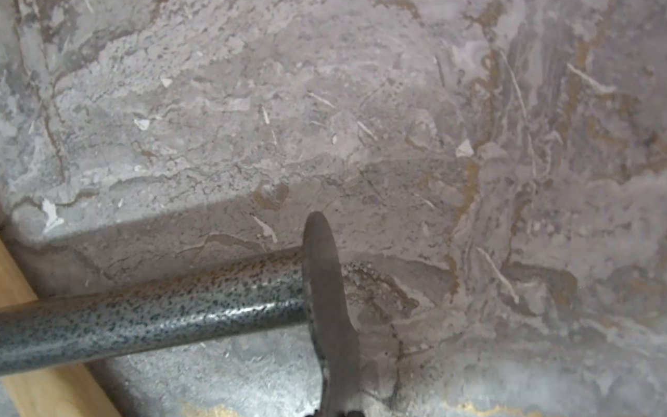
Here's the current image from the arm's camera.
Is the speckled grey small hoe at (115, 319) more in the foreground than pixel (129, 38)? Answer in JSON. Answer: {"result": true}
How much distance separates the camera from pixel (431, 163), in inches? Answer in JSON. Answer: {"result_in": 5.1}
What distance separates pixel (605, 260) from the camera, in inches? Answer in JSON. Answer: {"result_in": 4.6}
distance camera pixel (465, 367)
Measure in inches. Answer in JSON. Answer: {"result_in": 4.9}
